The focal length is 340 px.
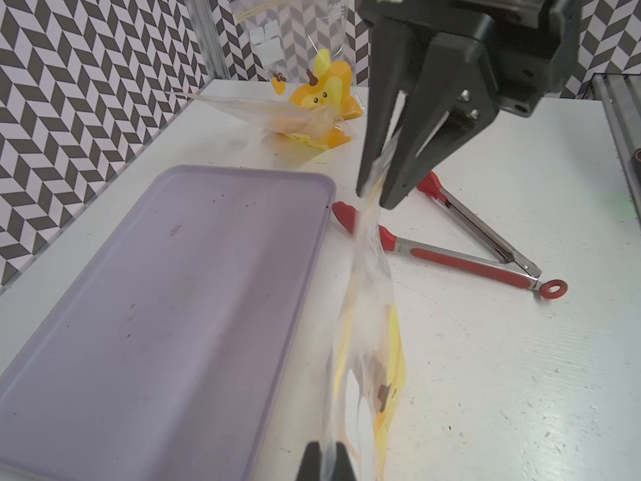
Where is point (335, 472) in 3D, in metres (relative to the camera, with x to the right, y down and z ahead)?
(0.003, 0.049, 0.076)

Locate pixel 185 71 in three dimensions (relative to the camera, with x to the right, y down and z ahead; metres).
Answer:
(-0.284, -0.330, 0.705)

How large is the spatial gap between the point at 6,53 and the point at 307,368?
0.521 metres

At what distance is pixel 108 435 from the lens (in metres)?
0.283

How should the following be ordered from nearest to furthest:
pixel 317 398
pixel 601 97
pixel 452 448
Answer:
1. pixel 452 448
2. pixel 317 398
3. pixel 601 97

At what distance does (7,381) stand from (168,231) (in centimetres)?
21.6

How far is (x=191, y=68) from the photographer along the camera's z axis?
72.3cm

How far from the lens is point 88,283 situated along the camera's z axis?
393 mm

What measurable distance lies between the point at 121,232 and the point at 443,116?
423 millimetres

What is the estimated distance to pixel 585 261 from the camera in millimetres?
358

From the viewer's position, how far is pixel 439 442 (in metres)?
0.265

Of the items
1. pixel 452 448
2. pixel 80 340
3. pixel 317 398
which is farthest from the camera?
pixel 80 340

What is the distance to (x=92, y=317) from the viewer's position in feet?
1.186

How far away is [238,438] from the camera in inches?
10.78

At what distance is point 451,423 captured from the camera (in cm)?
27.3

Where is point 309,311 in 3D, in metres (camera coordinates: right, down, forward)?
(-0.011, 0.068, 0.344)

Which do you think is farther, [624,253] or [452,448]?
[624,253]

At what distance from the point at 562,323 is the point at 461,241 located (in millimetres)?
114

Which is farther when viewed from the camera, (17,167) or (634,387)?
(17,167)

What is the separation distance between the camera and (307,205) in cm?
43.9

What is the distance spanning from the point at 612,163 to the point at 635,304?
0.203 meters

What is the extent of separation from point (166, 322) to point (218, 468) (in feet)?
0.484

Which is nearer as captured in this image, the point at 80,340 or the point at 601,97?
the point at 80,340
